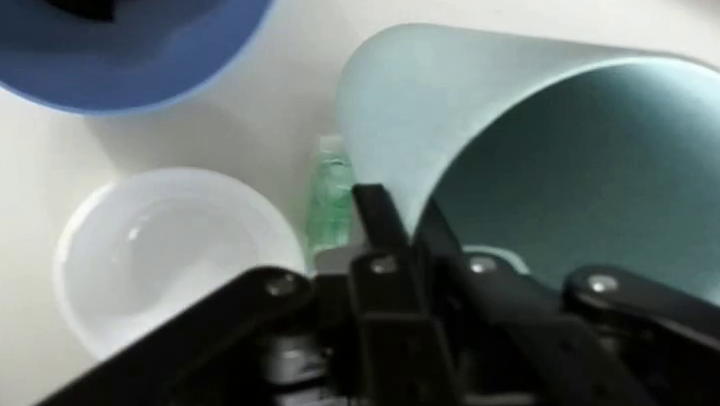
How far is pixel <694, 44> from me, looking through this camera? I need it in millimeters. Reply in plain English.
Roughly 409 mm from the viewpoint.
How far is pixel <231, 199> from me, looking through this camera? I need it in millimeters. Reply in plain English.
Roughly 392 mm from the viewpoint.
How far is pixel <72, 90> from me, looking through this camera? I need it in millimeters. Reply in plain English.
Roughly 323 mm from the viewpoint.
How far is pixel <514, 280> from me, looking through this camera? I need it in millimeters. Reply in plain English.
Roughly 129 mm from the viewpoint.
